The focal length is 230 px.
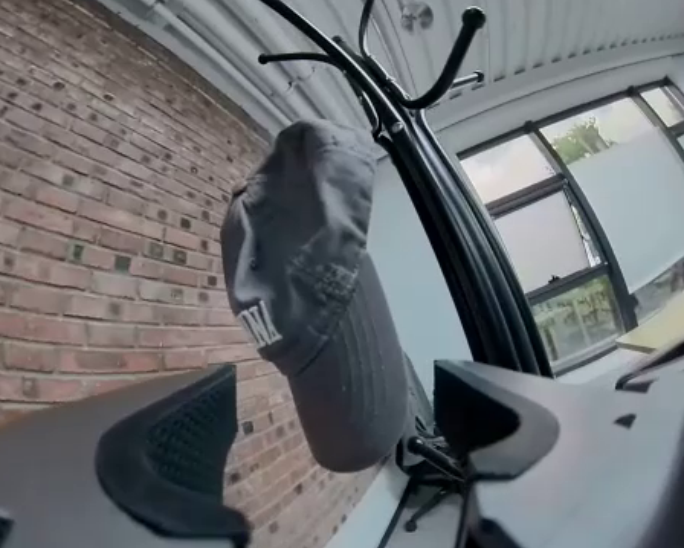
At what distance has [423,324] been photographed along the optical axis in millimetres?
1685

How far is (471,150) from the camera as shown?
205.3 centimetres

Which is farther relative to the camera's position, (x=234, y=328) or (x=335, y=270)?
(x=234, y=328)

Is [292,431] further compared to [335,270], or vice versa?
[292,431]

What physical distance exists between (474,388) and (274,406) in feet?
2.731

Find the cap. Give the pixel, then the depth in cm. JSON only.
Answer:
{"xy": [312, 281], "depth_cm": 12.9}

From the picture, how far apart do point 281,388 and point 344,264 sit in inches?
32.58

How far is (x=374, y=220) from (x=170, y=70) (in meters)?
1.773

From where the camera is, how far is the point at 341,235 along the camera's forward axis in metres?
0.130

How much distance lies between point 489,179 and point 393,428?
8.349 ft

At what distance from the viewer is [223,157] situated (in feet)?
2.869

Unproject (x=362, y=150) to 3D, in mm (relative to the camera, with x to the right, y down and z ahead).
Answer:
(15, -88, 151)

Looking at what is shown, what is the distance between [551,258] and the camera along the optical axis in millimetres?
1626

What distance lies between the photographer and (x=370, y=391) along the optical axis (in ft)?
0.414

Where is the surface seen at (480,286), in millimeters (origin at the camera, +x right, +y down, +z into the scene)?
(97, 10, 148)

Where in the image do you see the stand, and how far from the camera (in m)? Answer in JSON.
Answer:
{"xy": [449, 254], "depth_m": 0.164}

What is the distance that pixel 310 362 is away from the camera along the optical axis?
0.424 feet

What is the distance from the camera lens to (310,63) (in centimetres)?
98.2
